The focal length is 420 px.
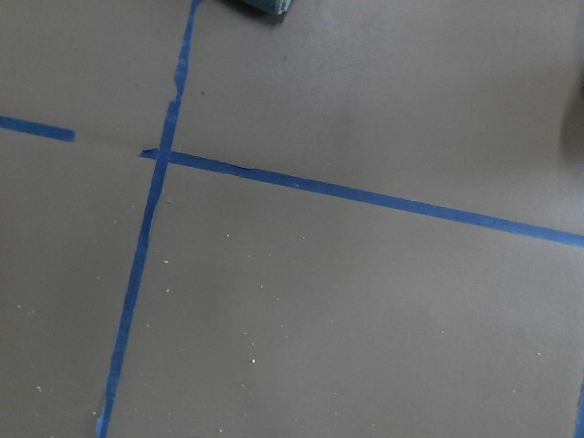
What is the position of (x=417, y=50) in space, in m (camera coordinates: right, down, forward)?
(0.107, -0.144, 0.363)

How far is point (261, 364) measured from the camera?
34.8 centimetres

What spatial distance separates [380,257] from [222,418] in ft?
0.609

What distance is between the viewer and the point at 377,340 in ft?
1.167

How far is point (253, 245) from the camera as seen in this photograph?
0.349m

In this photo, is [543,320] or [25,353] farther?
[543,320]

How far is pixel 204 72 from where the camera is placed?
349 mm

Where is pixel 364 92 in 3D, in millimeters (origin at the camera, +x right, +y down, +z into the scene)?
(61, -106, 359)

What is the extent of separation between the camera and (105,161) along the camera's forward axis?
1.121ft

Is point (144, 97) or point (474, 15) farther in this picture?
point (474, 15)

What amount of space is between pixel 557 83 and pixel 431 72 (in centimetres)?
11.6

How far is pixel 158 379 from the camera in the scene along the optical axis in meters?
0.342

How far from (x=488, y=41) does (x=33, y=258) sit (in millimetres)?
423

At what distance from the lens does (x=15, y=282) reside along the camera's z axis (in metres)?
0.335

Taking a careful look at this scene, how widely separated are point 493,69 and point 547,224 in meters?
0.143

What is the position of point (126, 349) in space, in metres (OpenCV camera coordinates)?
(-0.134, 0.107, 0.340)

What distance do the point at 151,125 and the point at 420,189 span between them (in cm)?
23.0

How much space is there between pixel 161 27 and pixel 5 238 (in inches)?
8.32

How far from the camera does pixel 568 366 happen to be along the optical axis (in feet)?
1.207

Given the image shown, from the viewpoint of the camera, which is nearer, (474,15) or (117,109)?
(117,109)

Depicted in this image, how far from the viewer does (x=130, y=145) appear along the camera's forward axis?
34.3 cm
